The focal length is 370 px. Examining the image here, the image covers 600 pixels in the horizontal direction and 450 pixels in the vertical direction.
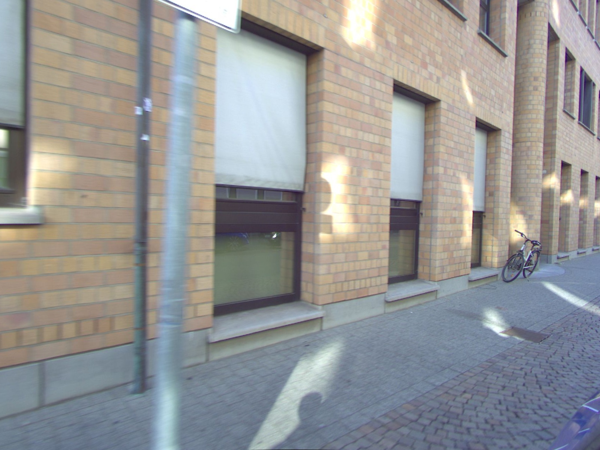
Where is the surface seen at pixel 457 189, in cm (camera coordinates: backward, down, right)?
(-715, -66, 301)

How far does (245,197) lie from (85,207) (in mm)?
2011

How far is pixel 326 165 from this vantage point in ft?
15.5

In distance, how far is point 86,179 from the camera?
2929 millimetres

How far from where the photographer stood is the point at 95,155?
2970mm

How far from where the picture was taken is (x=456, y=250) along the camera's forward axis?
23.7ft

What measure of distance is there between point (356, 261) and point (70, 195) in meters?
3.52

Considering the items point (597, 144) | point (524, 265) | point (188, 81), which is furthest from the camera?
point (597, 144)

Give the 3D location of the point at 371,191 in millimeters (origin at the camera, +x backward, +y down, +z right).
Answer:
(-5357, -468, 1021)

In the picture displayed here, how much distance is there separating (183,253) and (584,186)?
18.4 m

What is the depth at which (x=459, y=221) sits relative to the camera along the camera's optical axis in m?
7.26

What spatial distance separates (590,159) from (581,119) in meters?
2.31

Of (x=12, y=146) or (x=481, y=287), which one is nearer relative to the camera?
(x=12, y=146)

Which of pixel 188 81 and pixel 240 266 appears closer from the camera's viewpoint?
pixel 188 81

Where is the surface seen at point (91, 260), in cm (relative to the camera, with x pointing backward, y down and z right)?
(-297, 27, -168)

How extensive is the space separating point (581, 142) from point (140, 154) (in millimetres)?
16794

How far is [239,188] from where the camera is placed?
4.51 m

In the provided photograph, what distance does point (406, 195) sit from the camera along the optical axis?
653cm

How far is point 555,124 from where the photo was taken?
40.6 ft

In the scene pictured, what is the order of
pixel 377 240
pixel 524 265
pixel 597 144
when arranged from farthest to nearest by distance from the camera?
pixel 597 144 > pixel 524 265 > pixel 377 240

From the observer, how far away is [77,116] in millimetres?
2891

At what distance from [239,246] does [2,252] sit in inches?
94.6
